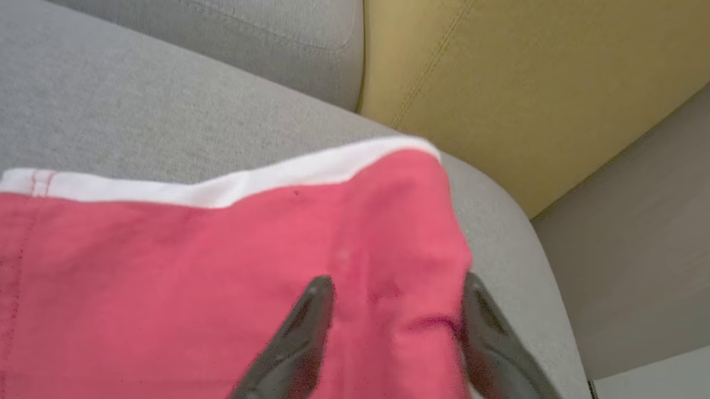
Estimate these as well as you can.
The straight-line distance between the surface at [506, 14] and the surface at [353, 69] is 20 cm.
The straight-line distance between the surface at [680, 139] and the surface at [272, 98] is 43 cm.
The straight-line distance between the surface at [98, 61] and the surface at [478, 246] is 29 cm.
